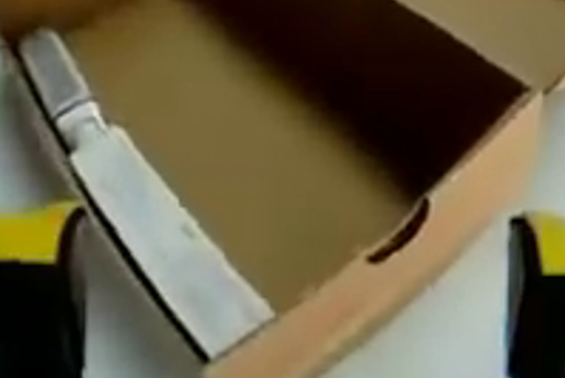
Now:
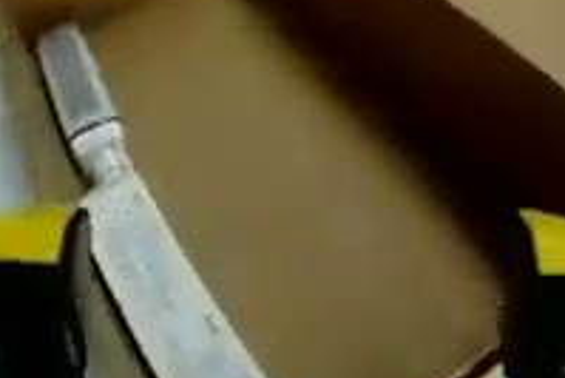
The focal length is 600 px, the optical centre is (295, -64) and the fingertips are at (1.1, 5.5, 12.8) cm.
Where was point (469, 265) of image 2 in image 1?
[402, 203]
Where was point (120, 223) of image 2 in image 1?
[105, 168]
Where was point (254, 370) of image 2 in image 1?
[225, 265]
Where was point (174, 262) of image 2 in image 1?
[154, 189]
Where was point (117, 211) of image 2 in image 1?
[101, 160]
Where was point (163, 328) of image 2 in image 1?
[150, 242]
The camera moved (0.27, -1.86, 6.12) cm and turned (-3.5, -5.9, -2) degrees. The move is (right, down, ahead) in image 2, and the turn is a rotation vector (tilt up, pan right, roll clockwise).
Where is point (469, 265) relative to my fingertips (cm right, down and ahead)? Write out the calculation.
Match in image 1: (402, 203)
Lens distortion: too large to triangulate
Depth by eye ≈ 20.5 cm
Right of the camera ≈ 6.9 cm
Down from the camera ≈ 13.0 cm
Offset = (right, down, depth) − fingertips = (6.9, 13.0, 20.5) − (1.1, 5.5, 12.8) = (5.8, 7.5, 7.7) cm
Is that point where the fingertips would close? no
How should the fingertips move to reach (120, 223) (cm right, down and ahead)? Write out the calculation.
Match in image 1: (105, 168)
Lens distortion: too large to triangulate
Depth by eye ≈ 17.8 cm
Right of the camera ≈ -5.8 cm
Down from the camera ≈ 9.6 cm
Offset = (right, down, depth) − fingertips = (-5.8, 9.6, 17.8) − (1.1, 5.5, 12.8) = (-6.9, 4.1, 5.0) cm
Is that point where the fingertips would close? no
